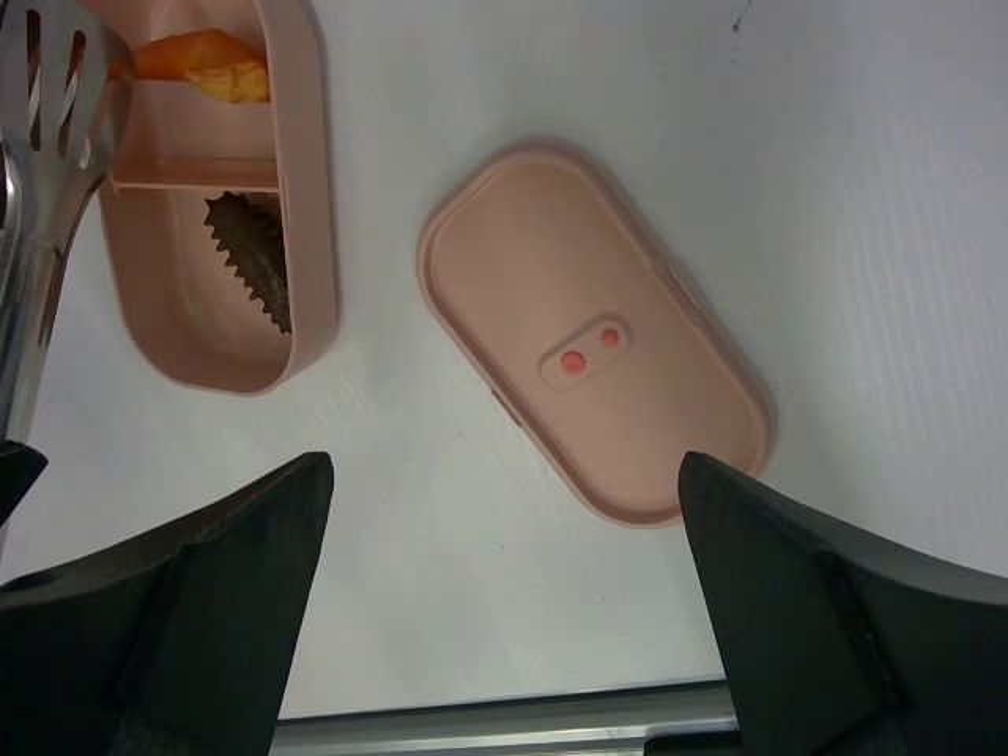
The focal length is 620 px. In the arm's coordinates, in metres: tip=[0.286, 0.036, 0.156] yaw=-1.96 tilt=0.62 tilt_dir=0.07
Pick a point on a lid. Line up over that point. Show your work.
Lid: at (599, 331)
Spot straight below the gripper: (600, 331)
Offset right in the picture ≈ -0.001 m
Offset up in the picture ≈ 0.000 m
Picture right, in the arm's axes = (cos(yaw), sin(yaw)) = (cos(-1.96), sin(-1.96)) = (-0.379, -0.925)
Picture up, in the arm's axes = (-sin(yaw), cos(yaw)) = (0.925, -0.379)
Move = offset right × picture right + offset up × picture up = -0.001 × (-0.379, -0.925) + 0.000 × (0.925, -0.379) = (0.000, 0.001) m
New position = tip + move = (0.286, 0.036) + (0.000, 0.001) = (0.286, 0.037) m
Distance to move = √(0.000² + 0.001²) = 0.001 m
Lined up before the move (within 0.02 m)? 0.001 < 0.02, so yes
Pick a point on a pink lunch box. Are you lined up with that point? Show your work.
Pink lunch box: at (307, 207)
Spot straight below the gripper: (600, 331)
Offset right in the picture ≈ -0.130 m
Offset up in the picture ≈ 0.055 m
Picture right, in the arm's axes = (cos(yaw), sin(yaw)) = (cos(-1.96), sin(-1.96)) = (-0.379, -0.925)
Picture up, in the arm's axes = (-sin(yaw), cos(yaw)) = (0.925, -0.379)
Move = offset right × picture right + offset up × picture up = -0.130 × (-0.379, -0.925) + 0.055 × (0.925, -0.379) = (0.100, 0.099) m
New position = tip + move = (0.286, 0.036) + (0.100, 0.099) = (0.386, 0.135) m
Distance to move = √(0.100² + 0.099²) = 0.141 m
Lined up (within 0.02 m)? 0.141 ≥ 0.02, so no
